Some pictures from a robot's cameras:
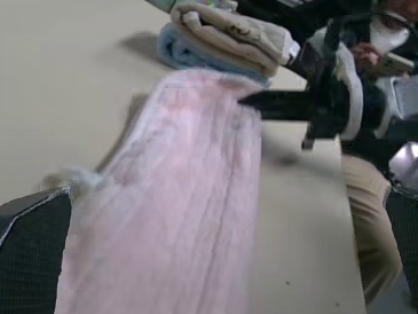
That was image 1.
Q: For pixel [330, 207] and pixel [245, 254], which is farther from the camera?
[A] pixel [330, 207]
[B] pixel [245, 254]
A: [A] pixel [330, 207]
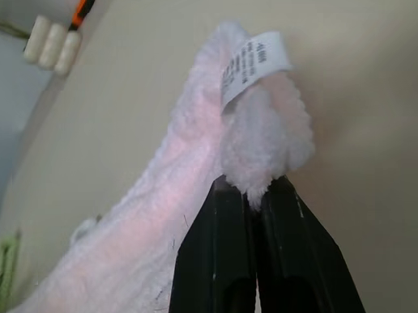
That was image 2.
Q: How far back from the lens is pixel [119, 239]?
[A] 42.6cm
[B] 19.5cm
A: [B] 19.5cm
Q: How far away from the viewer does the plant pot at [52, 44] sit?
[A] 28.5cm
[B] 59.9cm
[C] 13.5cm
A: [B] 59.9cm
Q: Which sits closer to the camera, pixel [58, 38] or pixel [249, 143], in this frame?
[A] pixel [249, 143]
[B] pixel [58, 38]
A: [A] pixel [249, 143]
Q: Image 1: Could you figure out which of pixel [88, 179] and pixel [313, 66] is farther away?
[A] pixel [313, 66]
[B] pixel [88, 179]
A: [A] pixel [313, 66]
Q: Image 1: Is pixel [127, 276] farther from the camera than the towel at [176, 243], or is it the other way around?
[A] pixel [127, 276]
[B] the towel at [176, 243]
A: [B] the towel at [176, 243]
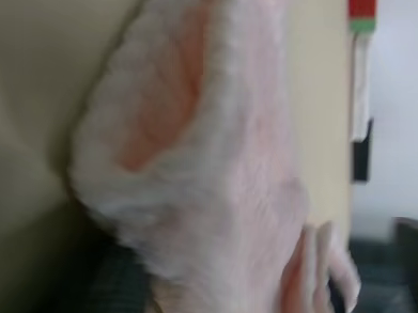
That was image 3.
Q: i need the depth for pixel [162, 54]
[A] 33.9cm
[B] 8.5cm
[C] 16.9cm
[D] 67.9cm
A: [B] 8.5cm
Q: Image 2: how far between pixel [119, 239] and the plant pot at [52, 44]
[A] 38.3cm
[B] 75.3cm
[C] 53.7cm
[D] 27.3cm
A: [C] 53.7cm
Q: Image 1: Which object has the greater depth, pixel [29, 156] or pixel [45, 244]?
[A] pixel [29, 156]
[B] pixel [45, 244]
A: [A] pixel [29, 156]
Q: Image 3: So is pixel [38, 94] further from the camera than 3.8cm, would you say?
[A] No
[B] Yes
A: [B] Yes
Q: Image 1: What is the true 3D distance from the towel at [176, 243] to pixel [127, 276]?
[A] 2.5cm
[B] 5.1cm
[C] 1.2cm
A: [B] 5.1cm
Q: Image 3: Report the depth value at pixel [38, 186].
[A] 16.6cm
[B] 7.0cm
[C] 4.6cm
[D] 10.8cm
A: [B] 7.0cm
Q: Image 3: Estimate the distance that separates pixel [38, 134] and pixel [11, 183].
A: 0.9cm
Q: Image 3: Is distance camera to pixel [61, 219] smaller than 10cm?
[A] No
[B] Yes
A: [B] Yes
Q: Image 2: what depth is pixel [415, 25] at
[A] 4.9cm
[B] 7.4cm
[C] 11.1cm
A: [C] 11.1cm
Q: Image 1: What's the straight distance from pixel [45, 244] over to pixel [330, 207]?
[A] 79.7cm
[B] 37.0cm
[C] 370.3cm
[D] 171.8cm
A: [B] 37.0cm
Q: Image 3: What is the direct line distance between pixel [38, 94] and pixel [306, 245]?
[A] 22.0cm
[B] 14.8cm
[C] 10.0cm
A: [B] 14.8cm
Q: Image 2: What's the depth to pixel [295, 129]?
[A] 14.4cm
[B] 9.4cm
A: [B] 9.4cm
